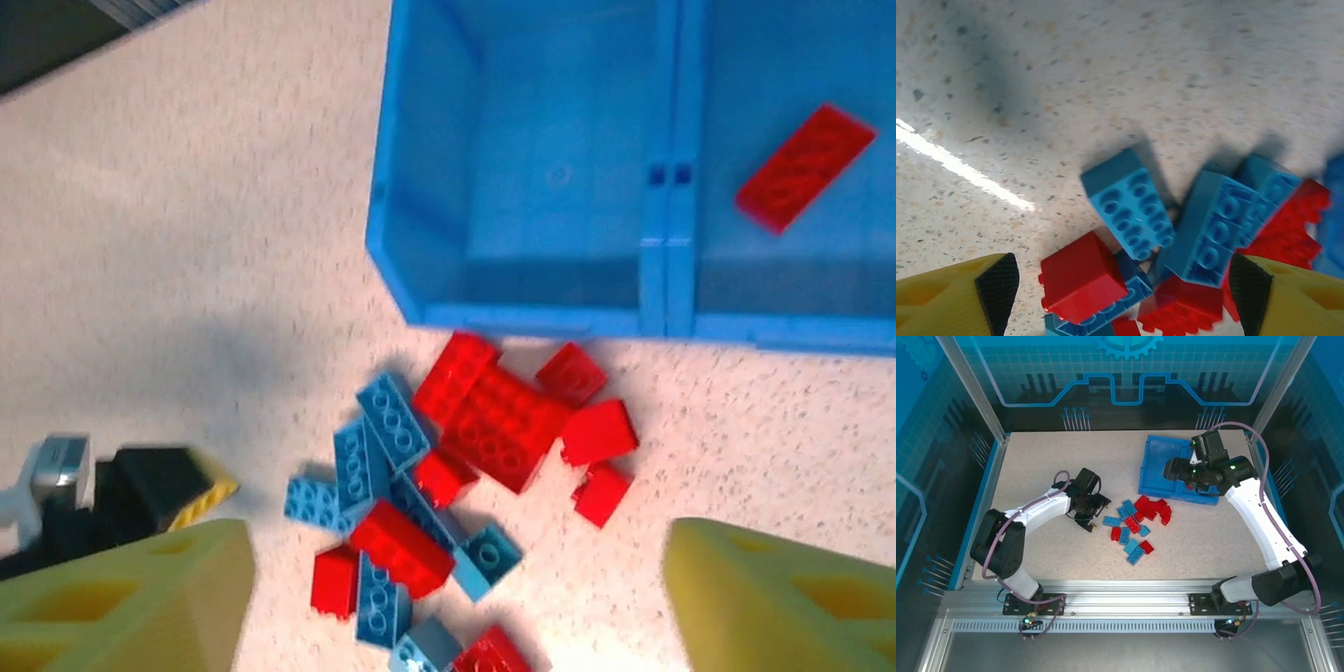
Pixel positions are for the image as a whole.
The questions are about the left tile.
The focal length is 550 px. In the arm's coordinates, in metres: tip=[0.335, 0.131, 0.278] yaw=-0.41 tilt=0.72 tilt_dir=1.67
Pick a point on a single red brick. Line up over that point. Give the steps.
Single red brick: at (805, 166)
Spot straight below the gripper: (626, 457)
Offset right in the image ~ 0.105 m
Offset up in the image ~ 0.157 m
Image right, in the arm's axes = (cos(yaw), sin(yaw)) = (cos(-0.41), sin(-0.41)) = (0.917, -0.399)
Image up, in the arm's axes = (-sin(yaw), cos(yaw)) = (0.399, 0.917)
Move = offset right * image right + offset up * image up = 0.105 * (0.917, -0.399) + 0.157 * (0.399, 0.917) = (0.159, 0.102) m
Goal = tip + move = (0.335, 0.131) + (0.159, 0.102) = (0.494, 0.233) m
Distance to move = sqrt(0.159**2 + 0.102**2) = 0.189 m
Lined up to begin with (within 0.02 m)? 0.189 >= 0.02, so no
